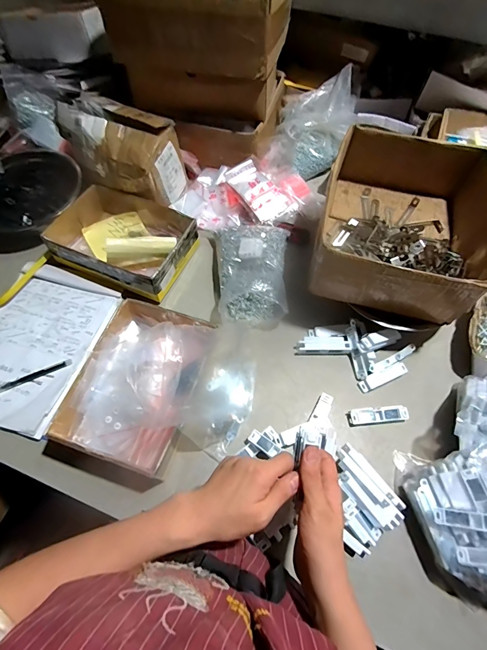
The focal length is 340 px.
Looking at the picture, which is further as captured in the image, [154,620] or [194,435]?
[194,435]

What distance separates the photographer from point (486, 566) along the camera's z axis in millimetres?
414

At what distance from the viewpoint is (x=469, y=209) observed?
612 mm

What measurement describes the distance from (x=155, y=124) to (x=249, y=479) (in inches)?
26.12

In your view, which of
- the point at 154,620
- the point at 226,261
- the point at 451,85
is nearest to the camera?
the point at 154,620

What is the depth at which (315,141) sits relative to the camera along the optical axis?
0.774 m

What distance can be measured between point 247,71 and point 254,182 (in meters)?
0.196

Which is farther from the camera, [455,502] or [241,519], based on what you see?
[455,502]

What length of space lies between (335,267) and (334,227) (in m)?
0.181

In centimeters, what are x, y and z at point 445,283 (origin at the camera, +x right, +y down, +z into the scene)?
(28.5, -5.9, 48.3)

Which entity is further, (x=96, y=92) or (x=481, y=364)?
(x=96, y=92)

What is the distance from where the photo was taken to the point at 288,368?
0.618 m

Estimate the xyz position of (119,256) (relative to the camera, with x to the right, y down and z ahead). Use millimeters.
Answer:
(-225, -124, 622)

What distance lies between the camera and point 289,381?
0.604 metres

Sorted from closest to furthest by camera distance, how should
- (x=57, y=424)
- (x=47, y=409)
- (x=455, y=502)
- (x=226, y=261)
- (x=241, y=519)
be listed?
(x=241, y=519) → (x=455, y=502) → (x=57, y=424) → (x=47, y=409) → (x=226, y=261)

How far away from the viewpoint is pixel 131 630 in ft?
0.776

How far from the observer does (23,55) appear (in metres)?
0.856

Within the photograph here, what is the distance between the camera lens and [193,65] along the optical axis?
0.630m

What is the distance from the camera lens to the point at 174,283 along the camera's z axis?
27.09 inches

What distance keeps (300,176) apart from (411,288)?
0.418 m

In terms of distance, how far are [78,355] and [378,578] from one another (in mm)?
575

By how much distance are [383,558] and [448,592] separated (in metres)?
0.090

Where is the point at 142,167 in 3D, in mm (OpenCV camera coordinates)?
(-191, -297, 646)
